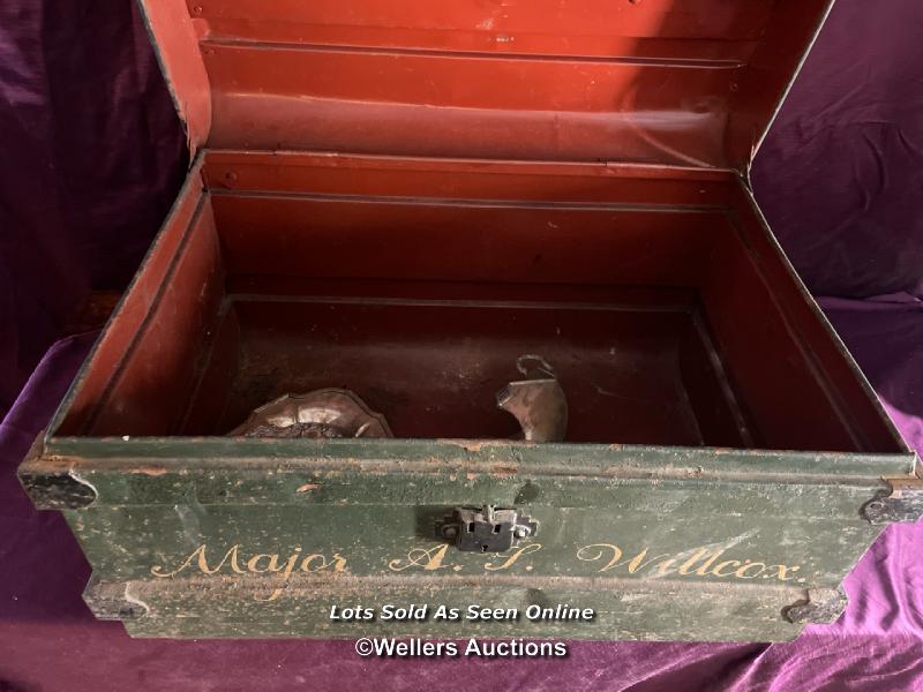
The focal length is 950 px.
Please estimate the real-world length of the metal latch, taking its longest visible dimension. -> 7.7 centimeters or so.
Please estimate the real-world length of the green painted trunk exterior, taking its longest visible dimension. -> 65.1 centimeters or so.
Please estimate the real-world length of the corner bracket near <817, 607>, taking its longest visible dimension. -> 5.6 centimeters or so.
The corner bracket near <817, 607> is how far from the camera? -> 79.0 centimeters from the camera.
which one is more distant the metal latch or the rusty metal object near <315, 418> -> My answer is the rusty metal object.
